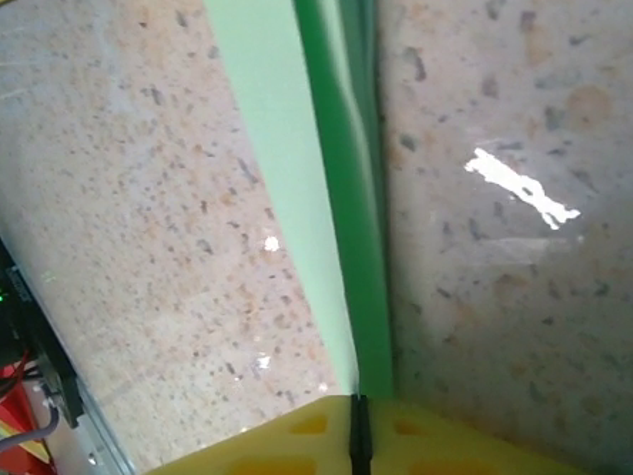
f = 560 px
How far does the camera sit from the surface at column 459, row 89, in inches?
2.6 inches, roughly.
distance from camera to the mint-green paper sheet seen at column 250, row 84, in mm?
Around 99 millimetres.
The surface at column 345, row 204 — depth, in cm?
I'd say 8.4 centimetres.
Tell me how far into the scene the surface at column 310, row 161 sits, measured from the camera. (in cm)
Roughly 9.1 centimetres.
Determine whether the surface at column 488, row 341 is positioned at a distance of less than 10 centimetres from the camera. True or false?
true
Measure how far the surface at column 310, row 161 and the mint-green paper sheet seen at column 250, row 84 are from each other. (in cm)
Around 2.0 centimetres, point to point.
